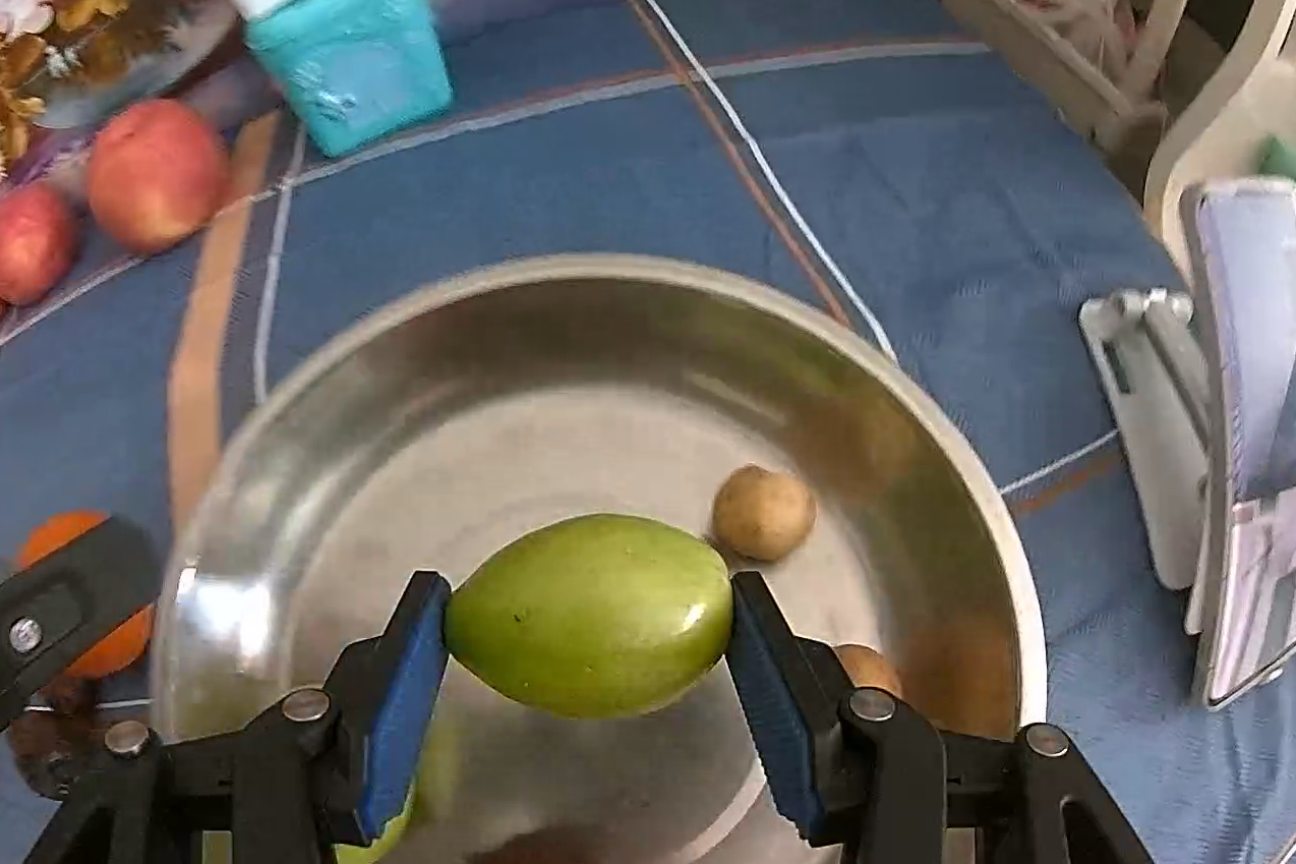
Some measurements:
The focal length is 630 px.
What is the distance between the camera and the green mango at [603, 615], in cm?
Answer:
9.7 centimeters
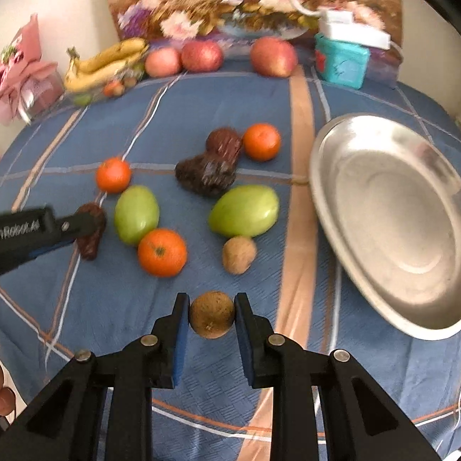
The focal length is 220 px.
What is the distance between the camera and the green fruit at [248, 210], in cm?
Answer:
14.4 centimeters
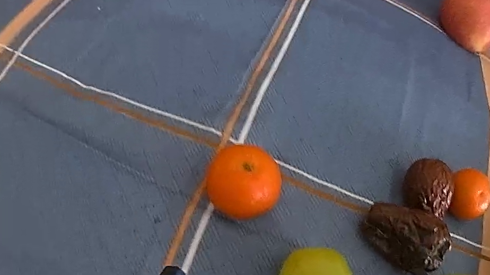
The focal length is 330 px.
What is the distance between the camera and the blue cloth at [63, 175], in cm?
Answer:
15.6 centimeters
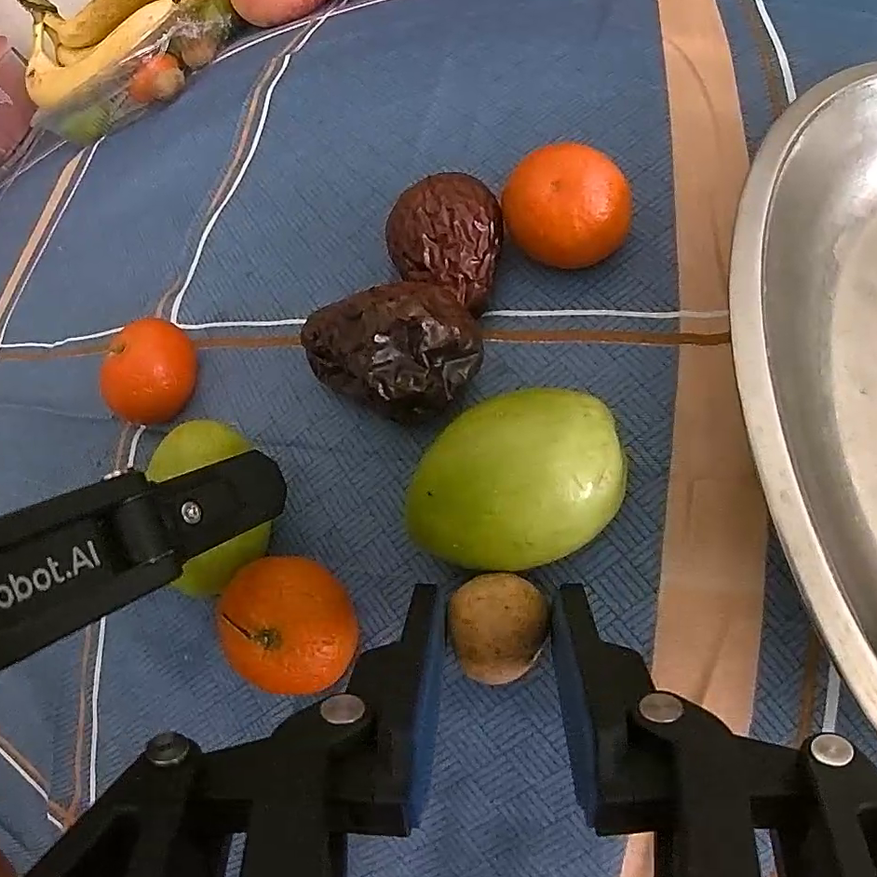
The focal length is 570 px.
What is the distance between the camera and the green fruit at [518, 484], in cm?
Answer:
11.3 centimeters
